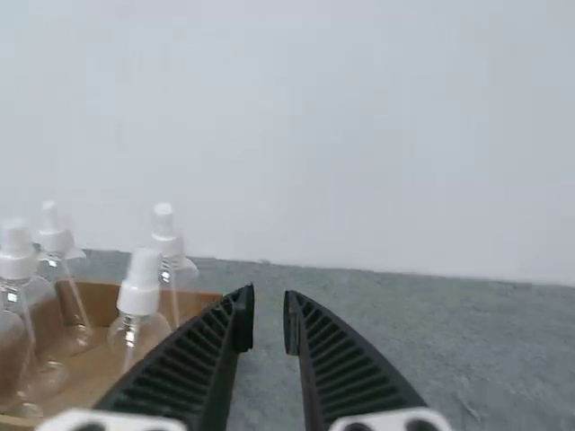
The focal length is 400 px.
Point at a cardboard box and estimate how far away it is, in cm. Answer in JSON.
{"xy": [92, 377], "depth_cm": 34.1}
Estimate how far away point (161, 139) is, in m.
0.47
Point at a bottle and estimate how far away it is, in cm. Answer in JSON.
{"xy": [140, 327], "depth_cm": 25.7}
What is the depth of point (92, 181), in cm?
49.0
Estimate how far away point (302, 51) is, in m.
0.43
